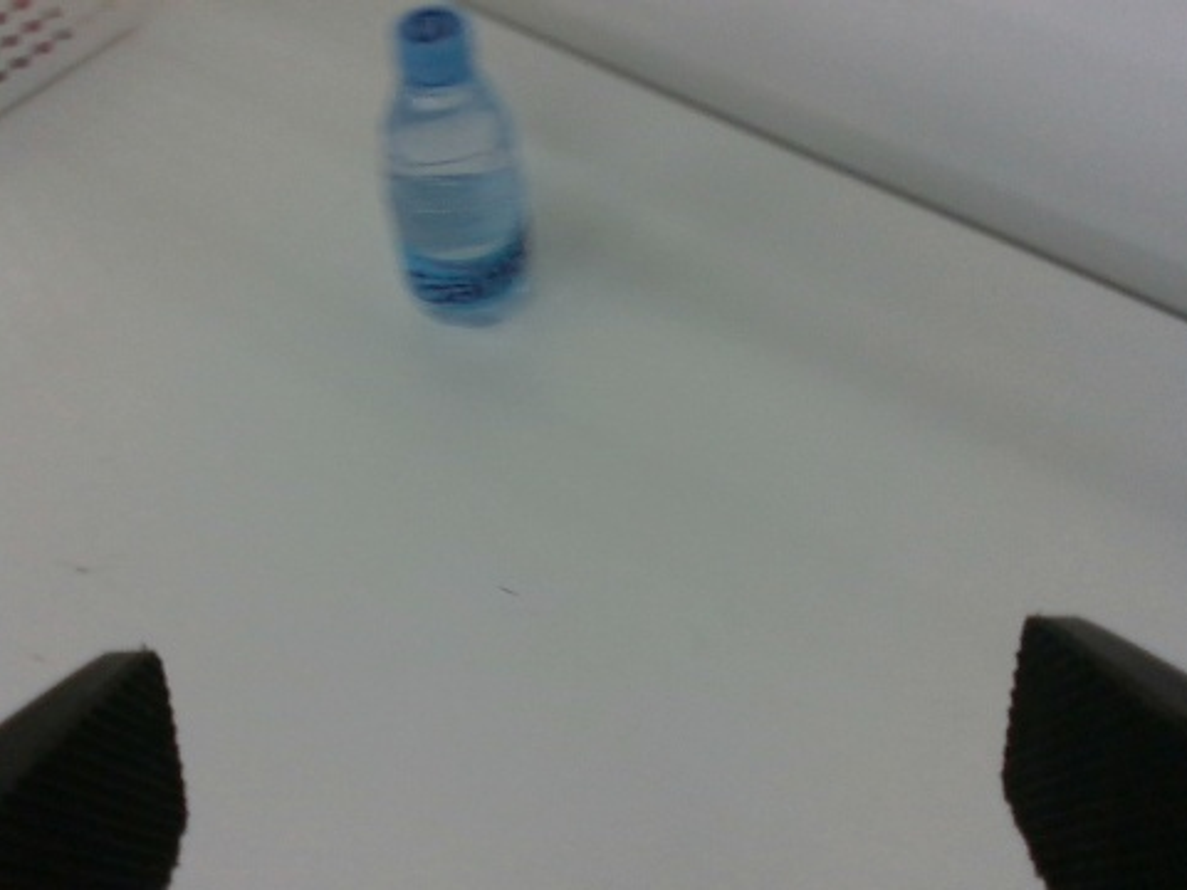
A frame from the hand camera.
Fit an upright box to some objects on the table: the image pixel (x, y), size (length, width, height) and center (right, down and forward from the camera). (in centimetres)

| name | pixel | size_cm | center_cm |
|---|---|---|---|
| blue plastic water bottle | [456, 186] | [5.8, 4.4, 15.3] | [-6.2, -11.4, 50.9] |

